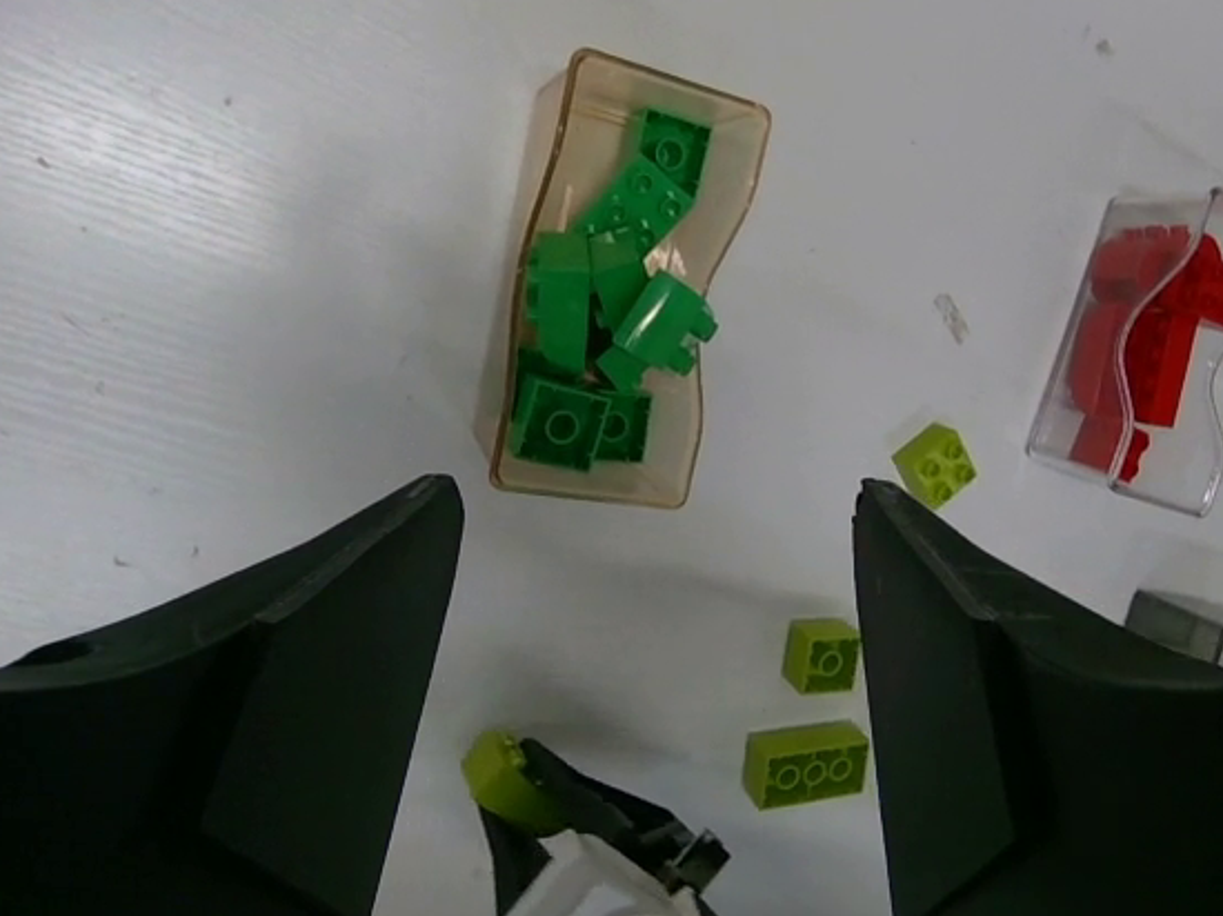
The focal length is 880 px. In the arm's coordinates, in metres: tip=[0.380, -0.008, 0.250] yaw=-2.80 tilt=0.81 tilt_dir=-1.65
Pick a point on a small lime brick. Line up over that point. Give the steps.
Small lime brick: at (932, 461)
Where the gripper would land: (438, 356)
Offset right in the picture ≈ 0.243 m
Offset up in the picture ≈ -0.062 m
Picture right, in the arm's axes = (cos(yaw), sin(yaw)) = (cos(-2.80), sin(-2.80)) = (-0.942, -0.335)
Picture up, in the arm's axes = (-sin(yaw), cos(yaw)) = (0.335, -0.942)
Move = offset right × picture right + offset up × picture up = 0.243 × (-0.942, -0.335) + (-0.062) × (0.335, -0.942) = (-0.250, -0.023) m
Goal = tip + move = (0.380, -0.008) + (-0.250, -0.023) = (0.130, -0.031) m
Length of the move = √((-0.250)² + (-0.023)²) = 0.251 m
Lined up already (within 0.02 m)? 0.251 ≥ 0.02, so no
